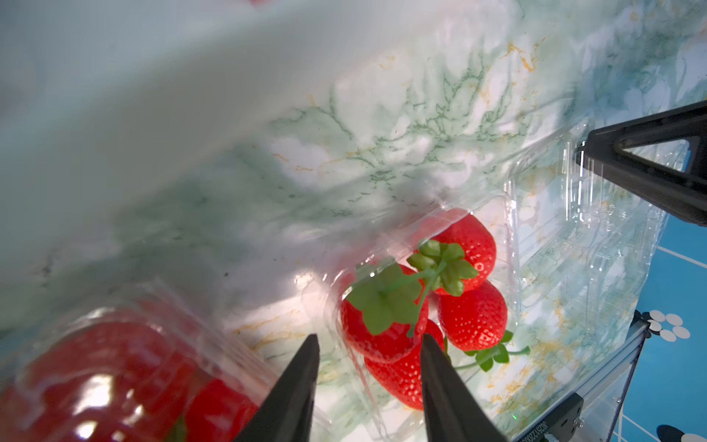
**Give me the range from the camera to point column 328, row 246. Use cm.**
11.5 cm

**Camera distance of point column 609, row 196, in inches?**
9.4 in

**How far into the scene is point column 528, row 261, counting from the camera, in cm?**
19.9 cm

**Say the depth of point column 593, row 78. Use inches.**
7.0 in

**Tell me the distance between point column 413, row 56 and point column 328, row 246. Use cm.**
8.9 cm

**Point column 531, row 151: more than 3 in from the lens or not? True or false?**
true

